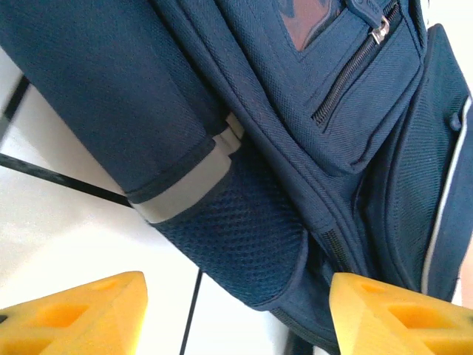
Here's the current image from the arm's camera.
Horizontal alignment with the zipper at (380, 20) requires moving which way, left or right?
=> right
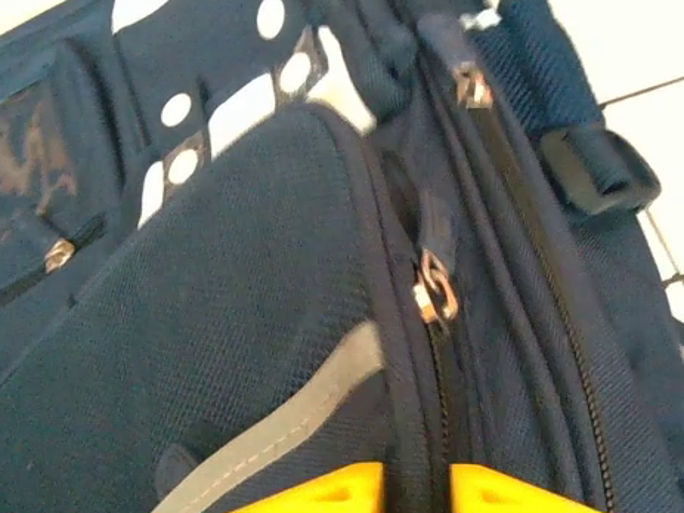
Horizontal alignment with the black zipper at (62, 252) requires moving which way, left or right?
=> left
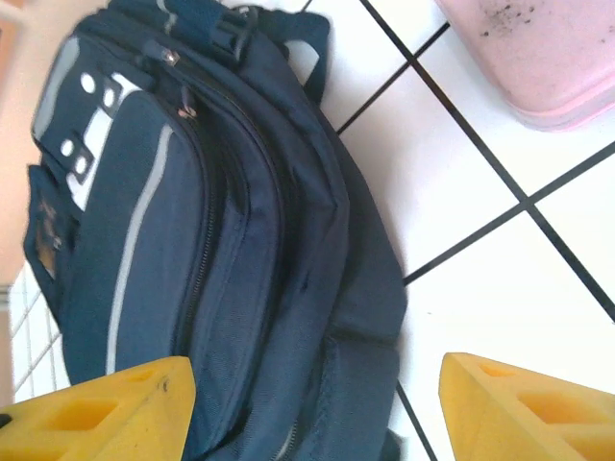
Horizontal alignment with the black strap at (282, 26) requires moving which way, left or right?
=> left
